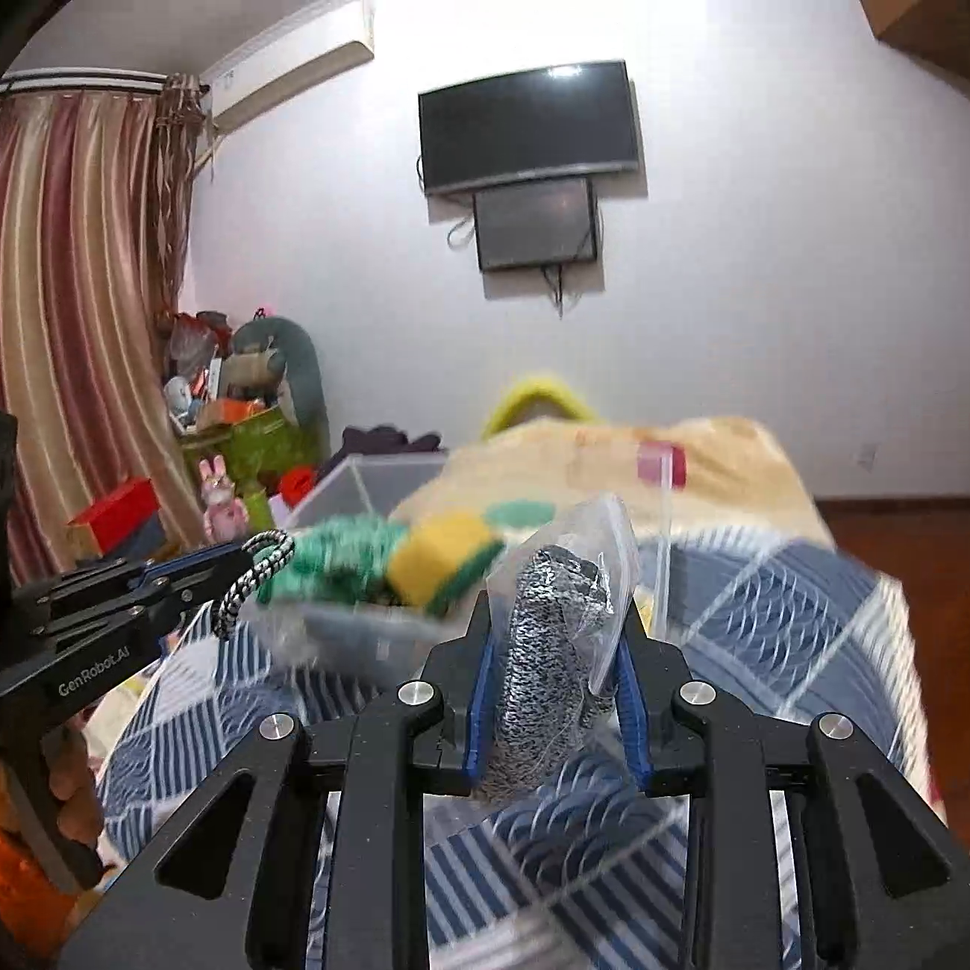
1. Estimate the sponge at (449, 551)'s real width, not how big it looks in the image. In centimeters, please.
It's about 3.6 centimeters across.
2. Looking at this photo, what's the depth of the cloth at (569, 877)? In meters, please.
Its depth is about 0.150 meters.
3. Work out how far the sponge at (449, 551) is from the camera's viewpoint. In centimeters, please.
Around 19.4 centimeters.
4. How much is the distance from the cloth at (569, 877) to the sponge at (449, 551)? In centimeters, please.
About 15.7 centimeters, straight-line.
